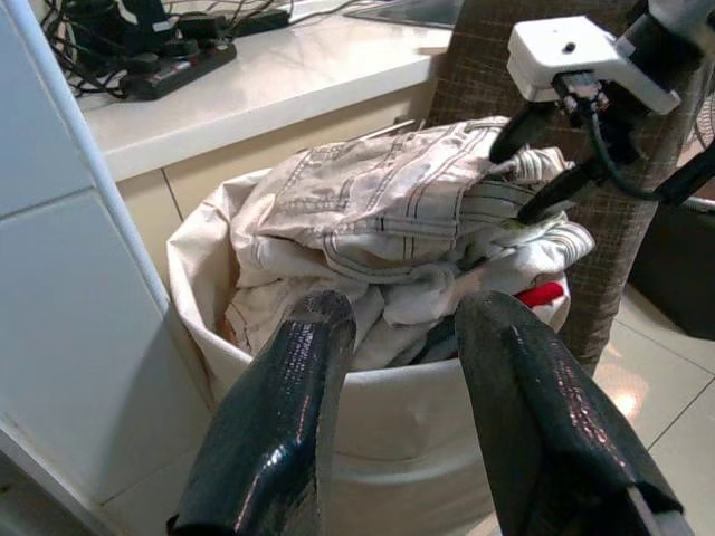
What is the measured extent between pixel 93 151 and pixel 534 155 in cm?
31.4

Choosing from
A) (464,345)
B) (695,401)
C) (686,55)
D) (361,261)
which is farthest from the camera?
(695,401)

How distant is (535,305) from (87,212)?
1.033 ft

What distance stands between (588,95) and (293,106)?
409mm

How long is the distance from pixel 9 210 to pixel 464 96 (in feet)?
1.860

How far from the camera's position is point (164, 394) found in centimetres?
38.3

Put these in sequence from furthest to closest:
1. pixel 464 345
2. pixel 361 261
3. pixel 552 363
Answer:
pixel 361 261, pixel 464 345, pixel 552 363

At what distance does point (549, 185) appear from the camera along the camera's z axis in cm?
32.6

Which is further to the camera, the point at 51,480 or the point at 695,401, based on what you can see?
the point at 695,401

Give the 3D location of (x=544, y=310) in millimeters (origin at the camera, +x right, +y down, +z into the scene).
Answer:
(140, 34, 347)

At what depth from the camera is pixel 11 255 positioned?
265 mm

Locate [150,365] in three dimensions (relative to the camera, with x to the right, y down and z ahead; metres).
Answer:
(-0.167, 0.078, 0.360)

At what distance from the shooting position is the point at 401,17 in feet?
2.933

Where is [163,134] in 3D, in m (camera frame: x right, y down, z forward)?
(-0.216, -0.145, 0.496)

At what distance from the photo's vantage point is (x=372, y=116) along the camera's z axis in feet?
2.221

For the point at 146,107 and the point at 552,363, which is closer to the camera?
the point at 552,363

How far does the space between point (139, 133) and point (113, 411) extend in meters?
0.304

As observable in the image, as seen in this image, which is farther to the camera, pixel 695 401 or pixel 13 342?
pixel 695 401

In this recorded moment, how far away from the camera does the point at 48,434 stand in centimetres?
33.3

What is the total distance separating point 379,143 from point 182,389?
11.22 inches

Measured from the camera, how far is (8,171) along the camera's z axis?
0.246 m

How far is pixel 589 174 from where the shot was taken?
0.928 ft

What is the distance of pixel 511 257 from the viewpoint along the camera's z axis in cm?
35.0
